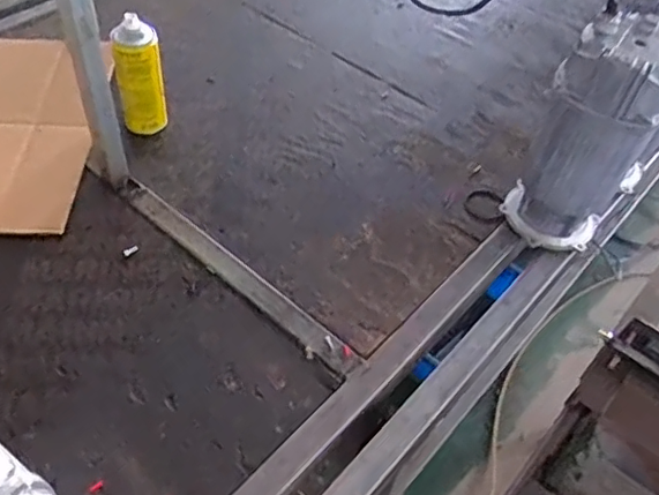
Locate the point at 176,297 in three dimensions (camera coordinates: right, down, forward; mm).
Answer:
(-195, 63, 824)

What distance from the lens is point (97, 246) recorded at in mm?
872

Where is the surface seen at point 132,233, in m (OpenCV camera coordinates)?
(-0.274, -0.019, 0.894)

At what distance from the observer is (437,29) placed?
1318 millimetres

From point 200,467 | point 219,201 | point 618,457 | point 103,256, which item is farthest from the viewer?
point 219,201

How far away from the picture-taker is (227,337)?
79.3 centimetres

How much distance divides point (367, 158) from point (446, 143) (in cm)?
16.2

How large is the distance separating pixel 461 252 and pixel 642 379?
10.68 inches

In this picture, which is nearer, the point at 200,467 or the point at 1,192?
the point at 200,467

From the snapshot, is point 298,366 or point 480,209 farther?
point 480,209

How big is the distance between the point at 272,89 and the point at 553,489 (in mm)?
774

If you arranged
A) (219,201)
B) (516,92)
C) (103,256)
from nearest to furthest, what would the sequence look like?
1. (103,256)
2. (219,201)
3. (516,92)

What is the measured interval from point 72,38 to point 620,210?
1.694m

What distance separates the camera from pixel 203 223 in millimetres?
918

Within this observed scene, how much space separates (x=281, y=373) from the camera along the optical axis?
76.8 cm

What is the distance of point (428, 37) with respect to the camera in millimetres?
1299

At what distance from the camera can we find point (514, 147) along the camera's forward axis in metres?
1.087

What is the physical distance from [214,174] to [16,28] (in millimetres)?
550

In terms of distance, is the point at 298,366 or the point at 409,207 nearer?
the point at 298,366

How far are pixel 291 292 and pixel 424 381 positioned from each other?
20.0 cm

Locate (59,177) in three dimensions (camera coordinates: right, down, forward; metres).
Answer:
(-0.395, -0.103, 0.937)

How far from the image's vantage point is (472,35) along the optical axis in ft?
4.293

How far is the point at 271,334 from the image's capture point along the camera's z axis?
0.801 meters
